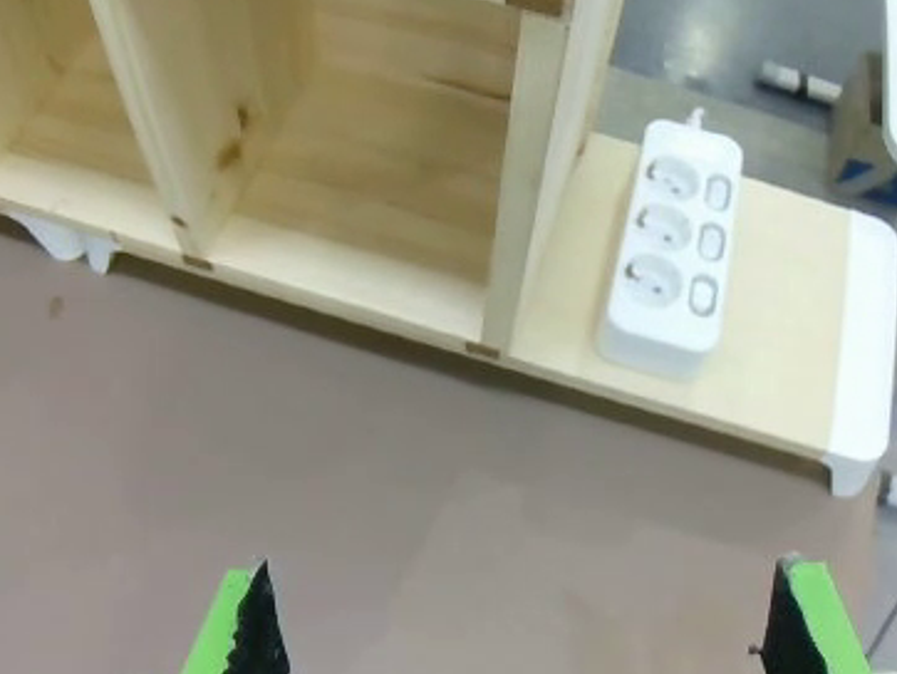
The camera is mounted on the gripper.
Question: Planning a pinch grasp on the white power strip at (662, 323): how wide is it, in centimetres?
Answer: 6.7 cm or so.

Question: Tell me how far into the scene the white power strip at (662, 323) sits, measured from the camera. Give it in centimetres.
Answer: Roughly 51.9 cm.

